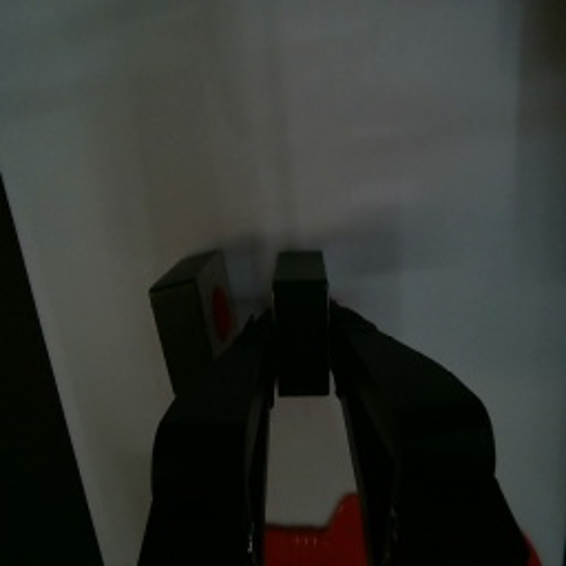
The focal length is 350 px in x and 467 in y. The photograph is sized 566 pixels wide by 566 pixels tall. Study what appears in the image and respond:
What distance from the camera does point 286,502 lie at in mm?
203

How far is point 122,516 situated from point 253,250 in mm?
160

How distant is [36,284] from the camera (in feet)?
0.60

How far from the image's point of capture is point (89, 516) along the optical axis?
0.22 metres

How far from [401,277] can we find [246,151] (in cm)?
8.4

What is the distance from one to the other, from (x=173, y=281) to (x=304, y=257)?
56mm

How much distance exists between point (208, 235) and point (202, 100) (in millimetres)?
46

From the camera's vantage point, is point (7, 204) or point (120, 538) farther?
point (120, 538)

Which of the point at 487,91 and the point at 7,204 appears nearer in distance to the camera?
the point at 487,91

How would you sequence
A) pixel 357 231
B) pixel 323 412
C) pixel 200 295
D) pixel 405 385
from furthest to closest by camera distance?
1. pixel 323 412
2. pixel 357 231
3. pixel 200 295
4. pixel 405 385

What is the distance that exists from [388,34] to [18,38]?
16.1 cm

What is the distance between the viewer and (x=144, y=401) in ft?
0.64

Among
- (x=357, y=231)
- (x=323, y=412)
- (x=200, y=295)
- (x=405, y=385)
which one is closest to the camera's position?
(x=405, y=385)

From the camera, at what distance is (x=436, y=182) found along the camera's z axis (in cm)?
15.2

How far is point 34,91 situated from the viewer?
0.16 m

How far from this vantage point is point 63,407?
0.661ft

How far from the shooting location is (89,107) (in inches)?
6.18

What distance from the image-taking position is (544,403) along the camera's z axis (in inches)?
6.83

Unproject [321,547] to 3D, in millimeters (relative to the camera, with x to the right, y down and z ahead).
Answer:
(22, 119, 207)

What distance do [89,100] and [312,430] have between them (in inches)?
6.48

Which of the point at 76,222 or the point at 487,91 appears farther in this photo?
the point at 76,222

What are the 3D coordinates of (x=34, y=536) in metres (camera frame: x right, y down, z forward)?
(-0.168, 0.127, 0.230)

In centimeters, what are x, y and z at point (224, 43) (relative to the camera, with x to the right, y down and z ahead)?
(-2.6, -7.6, 14.5)
